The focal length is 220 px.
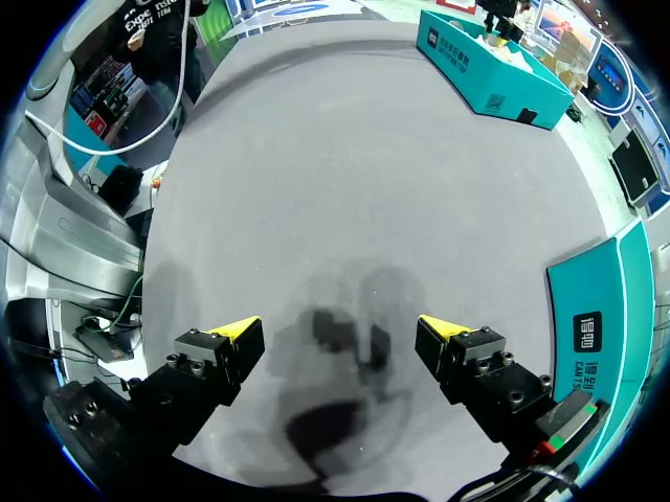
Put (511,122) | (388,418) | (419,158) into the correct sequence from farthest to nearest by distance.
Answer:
(511,122)
(419,158)
(388,418)

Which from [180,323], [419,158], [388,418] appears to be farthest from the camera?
[419,158]

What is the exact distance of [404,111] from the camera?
331mm

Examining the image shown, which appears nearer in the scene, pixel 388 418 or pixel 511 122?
pixel 388 418

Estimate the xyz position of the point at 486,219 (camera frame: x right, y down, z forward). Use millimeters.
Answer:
(202, -29, 257)

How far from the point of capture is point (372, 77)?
0.37 m

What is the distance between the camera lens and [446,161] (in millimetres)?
291

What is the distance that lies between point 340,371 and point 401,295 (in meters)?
0.11

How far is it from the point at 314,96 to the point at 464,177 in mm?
301

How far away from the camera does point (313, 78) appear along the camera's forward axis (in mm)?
381

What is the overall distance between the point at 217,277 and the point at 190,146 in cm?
28.5

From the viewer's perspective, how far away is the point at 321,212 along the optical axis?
271 millimetres

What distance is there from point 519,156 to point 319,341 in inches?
17.98

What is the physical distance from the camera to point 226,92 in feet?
1.30

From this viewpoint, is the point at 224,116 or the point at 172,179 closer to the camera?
the point at 172,179

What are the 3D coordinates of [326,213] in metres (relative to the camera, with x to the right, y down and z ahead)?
(-0.016, -0.032, 0.271)

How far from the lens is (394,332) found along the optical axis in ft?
0.72

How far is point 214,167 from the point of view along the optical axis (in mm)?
311

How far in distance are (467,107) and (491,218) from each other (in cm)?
25.9

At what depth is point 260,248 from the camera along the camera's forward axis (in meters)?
0.26

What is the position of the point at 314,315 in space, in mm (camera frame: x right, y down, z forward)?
(-27, 82, 231)

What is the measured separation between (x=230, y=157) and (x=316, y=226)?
7.81 inches

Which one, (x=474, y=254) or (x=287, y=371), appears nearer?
(x=287, y=371)
